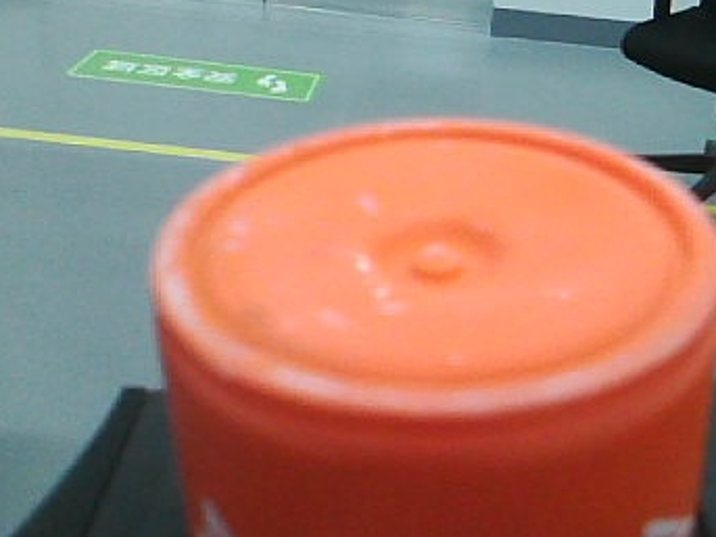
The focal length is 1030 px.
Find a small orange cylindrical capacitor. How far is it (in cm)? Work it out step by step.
Pixel: (439, 310)
Edges: (170, 413), (710, 413)
Span in the image = 710 − 170 = 540 px
True span ≈ 4.1 cm
Depth = focal length × true span ÷ span in the image = 1030 × 4.1 ÷ 540 = 7.8 cm
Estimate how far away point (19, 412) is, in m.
1.69
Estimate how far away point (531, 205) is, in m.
0.09
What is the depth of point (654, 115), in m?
3.29
